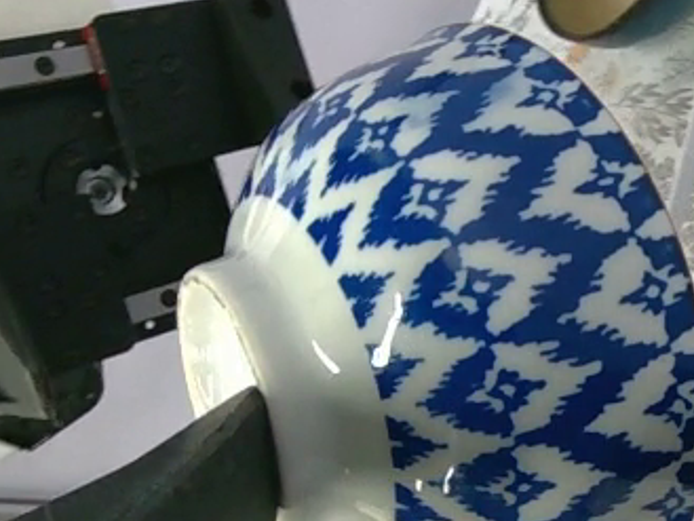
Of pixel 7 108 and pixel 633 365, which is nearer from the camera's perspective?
pixel 633 365

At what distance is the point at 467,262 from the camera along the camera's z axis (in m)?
0.131

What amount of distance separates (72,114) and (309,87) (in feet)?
0.234

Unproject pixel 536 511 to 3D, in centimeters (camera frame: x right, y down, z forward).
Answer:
(2.8, 3.7, 13.1)

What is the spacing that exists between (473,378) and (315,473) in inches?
1.17

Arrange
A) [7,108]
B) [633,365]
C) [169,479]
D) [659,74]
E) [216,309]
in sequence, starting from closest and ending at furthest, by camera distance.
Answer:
[169,479], [633,365], [216,309], [7,108], [659,74]

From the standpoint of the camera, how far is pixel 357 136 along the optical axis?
14.7cm

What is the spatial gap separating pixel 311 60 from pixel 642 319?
679mm

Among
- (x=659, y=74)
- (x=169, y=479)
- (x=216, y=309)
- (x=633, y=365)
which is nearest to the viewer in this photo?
(x=169, y=479)

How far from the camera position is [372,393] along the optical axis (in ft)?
0.438

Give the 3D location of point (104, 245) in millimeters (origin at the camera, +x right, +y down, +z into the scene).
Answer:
(-72, -4, 293)

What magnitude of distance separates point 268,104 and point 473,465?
0.599ft

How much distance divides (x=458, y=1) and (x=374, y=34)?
0.264 feet

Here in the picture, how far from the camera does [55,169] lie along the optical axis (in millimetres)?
290

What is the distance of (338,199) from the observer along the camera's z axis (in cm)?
14.3

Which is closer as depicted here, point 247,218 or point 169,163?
point 247,218

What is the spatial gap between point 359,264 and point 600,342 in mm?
37

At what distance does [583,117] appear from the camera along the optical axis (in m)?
0.139

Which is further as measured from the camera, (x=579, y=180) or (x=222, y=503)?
(x=579, y=180)

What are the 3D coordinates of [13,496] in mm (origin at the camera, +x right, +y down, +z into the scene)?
(-310, 224, 916)

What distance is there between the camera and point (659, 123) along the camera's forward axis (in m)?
0.533

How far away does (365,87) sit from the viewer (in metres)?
0.158

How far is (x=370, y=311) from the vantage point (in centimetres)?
13.5
